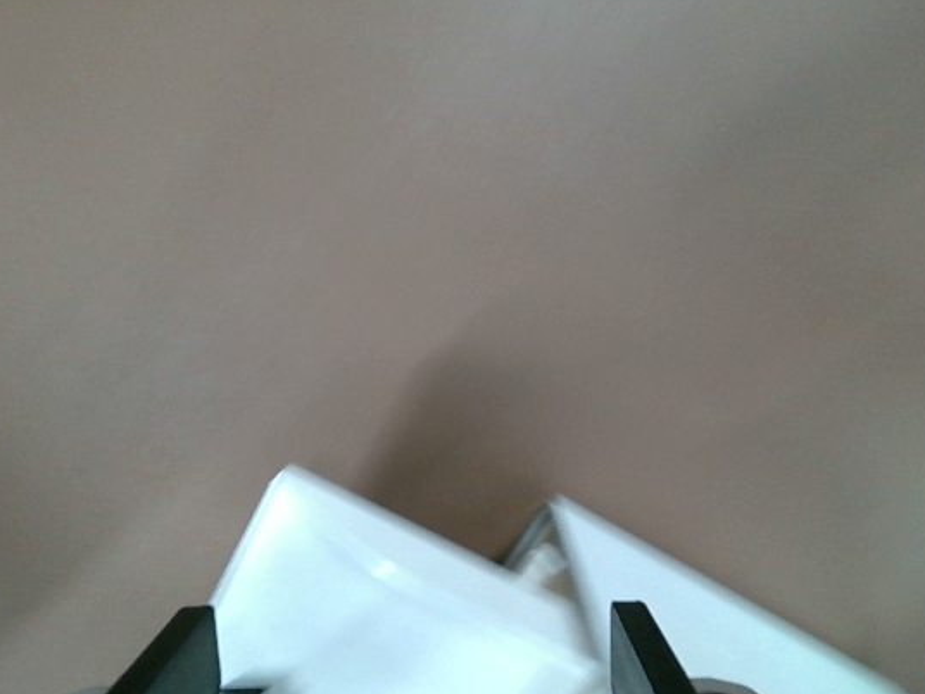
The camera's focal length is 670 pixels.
Prompt: Compute the lateral displacement of the drawer located at (402, 644) from the center of the fingertips.
Response: left: 2.0 centimetres

Prompt: Is moving up or moving down in the wrist cam view what aims the gripper at the drawer located at (402, 644)?
Response: down

Prompt: What distance along the pointing axis separates the jaws from the drawer located at (402, 644)?
Response: 22.1 centimetres

